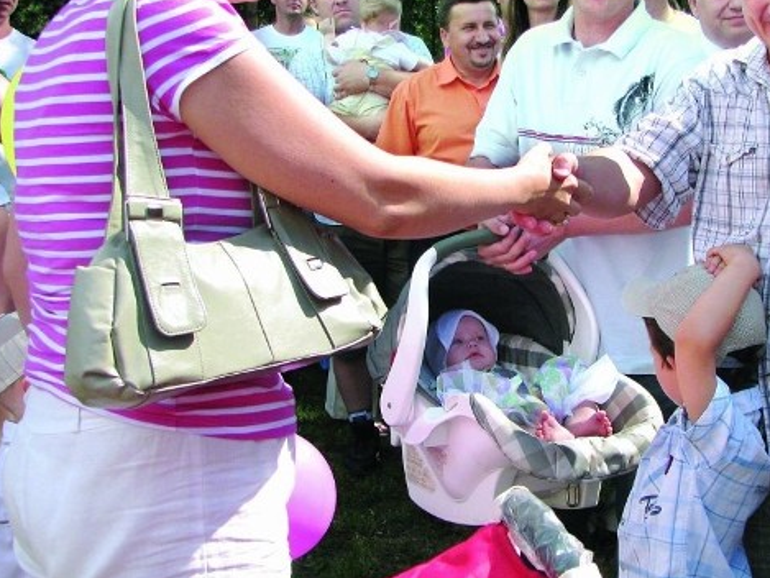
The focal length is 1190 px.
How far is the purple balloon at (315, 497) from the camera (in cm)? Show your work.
Edge pixels: (307, 440), (293, 560)
True size ≈ 25.3 cm
Size in the image = √((307 − 293)² + (560 − 440)²) = 121 px
Distance = focal length × true size / size in the image = 1190 × 25.3 / 121 = 248.8 cm
